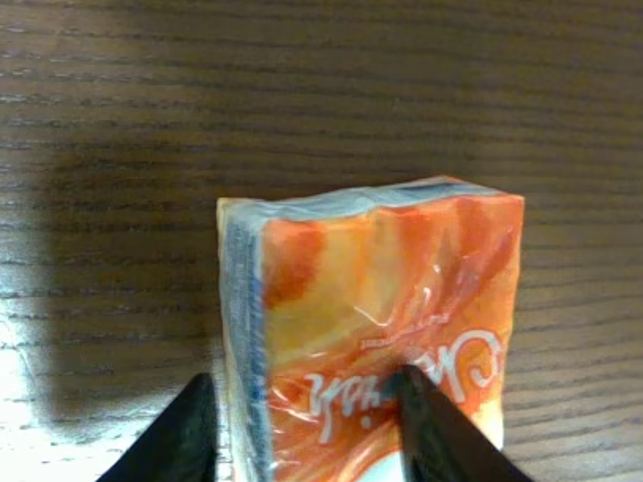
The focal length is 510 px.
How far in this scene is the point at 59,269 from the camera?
92mm

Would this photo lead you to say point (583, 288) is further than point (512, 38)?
Yes

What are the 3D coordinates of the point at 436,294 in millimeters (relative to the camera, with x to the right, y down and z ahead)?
(19, 9, 88)

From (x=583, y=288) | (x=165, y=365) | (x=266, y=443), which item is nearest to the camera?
(x=266, y=443)

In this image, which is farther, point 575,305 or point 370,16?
point 575,305

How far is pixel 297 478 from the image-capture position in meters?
0.084

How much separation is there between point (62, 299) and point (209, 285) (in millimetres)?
27

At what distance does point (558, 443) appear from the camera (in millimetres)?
143

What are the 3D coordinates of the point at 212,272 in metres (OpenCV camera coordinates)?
(-0.022, 0.006, 0.102)

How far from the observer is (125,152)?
92 millimetres

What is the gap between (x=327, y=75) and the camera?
0.103 meters

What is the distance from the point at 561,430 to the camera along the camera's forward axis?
0.467 feet

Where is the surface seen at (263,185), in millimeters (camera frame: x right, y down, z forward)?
(-12, -11, 102)

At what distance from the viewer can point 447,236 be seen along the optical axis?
0.086 m

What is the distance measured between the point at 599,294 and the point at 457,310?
0.070 metres

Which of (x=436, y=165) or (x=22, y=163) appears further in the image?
(x=436, y=165)

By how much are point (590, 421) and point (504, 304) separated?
0.249ft

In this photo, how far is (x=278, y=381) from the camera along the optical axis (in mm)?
80

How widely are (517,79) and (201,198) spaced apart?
0.076 m

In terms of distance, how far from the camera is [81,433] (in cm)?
9.8

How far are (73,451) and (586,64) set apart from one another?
142 millimetres

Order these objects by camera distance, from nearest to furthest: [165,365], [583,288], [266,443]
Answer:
[266,443], [165,365], [583,288]
